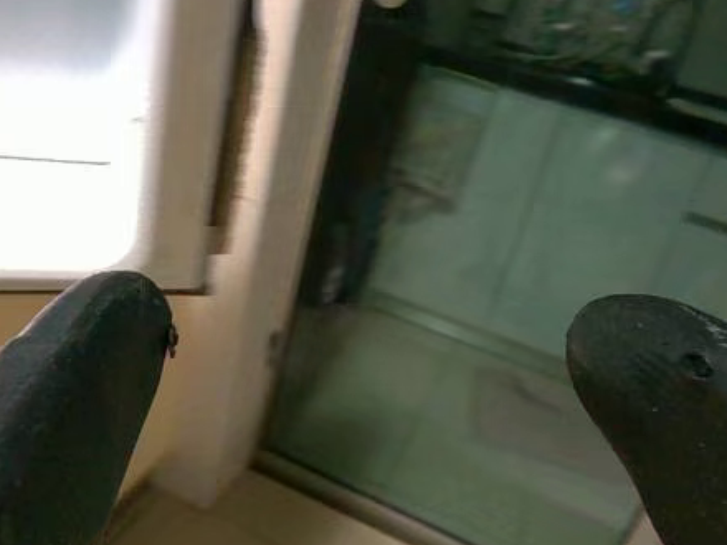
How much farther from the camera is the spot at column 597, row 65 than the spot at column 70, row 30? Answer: 624 millimeters
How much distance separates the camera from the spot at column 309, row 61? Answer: 811 millimeters
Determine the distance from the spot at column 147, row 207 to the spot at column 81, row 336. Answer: 246 millimeters
